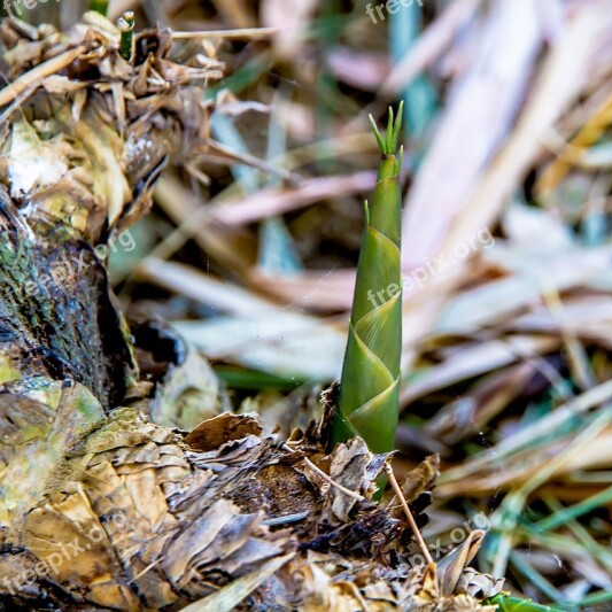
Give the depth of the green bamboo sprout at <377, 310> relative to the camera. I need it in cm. Its depth is about 77.3 cm.
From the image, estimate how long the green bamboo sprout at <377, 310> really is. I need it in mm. Around 190 mm long.
